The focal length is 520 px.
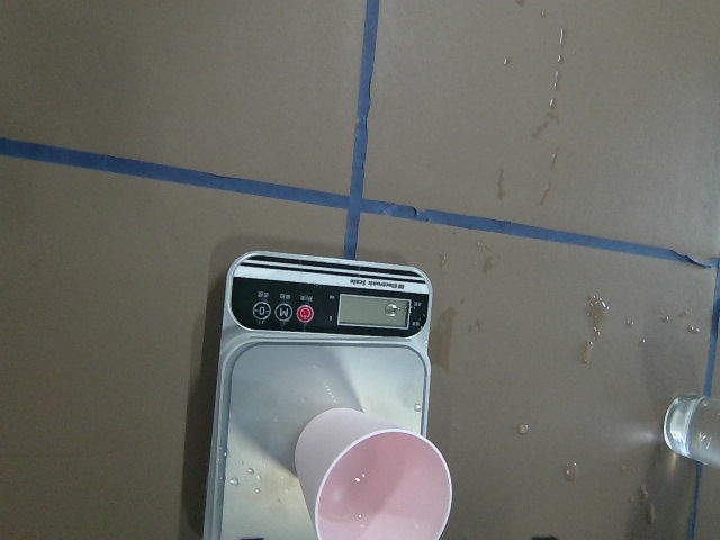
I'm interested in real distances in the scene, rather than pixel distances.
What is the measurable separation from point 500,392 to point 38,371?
33.4 cm

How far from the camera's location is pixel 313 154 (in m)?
0.371

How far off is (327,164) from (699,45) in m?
0.397

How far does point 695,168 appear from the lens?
19.85 inches

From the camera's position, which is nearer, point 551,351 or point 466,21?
point 466,21

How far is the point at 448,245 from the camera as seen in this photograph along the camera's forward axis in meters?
0.412

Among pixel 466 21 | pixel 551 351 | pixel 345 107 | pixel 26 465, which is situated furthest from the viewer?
pixel 551 351

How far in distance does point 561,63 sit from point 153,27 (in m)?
0.323

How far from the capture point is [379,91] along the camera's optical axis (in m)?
0.387

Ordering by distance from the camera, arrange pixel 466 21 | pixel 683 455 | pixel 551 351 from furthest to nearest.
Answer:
pixel 683 455 → pixel 551 351 → pixel 466 21

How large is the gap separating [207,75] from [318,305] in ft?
0.553

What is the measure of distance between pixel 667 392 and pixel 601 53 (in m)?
0.322

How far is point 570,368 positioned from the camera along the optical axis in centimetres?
45.9

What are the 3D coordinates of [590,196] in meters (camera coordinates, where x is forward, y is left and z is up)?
(0.460, -0.202, 0.068)

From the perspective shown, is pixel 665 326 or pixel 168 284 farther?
pixel 665 326

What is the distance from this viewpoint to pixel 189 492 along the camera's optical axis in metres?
0.350

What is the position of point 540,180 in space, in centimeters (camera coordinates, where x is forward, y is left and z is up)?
(44.1, -15.2, 7.8)

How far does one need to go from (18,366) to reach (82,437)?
0.058 metres

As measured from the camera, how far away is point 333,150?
0.376 meters

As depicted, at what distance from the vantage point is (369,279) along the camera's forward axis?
36.8 centimetres

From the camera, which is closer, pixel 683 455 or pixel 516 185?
pixel 516 185

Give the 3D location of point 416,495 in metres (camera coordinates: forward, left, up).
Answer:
(0.303, -0.033, -0.129)

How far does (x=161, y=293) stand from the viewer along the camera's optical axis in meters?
0.339
